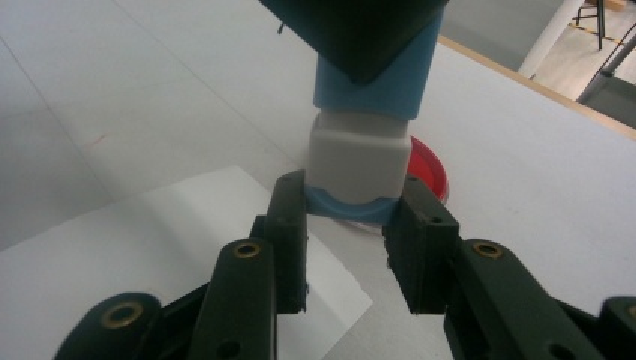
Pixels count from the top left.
Input: How far off is the point at (x=231, y=60) from whoever took this picture?
Output: 26.7 centimeters.
Input: the camera and the white paper sheet seen at (x=150, y=225) more than 6.3 centimeters apart? True or false?
Output: True.
Input: how far between the point at (x=221, y=272) and the point at (x=560, y=108)
Output: 38.7 centimeters.
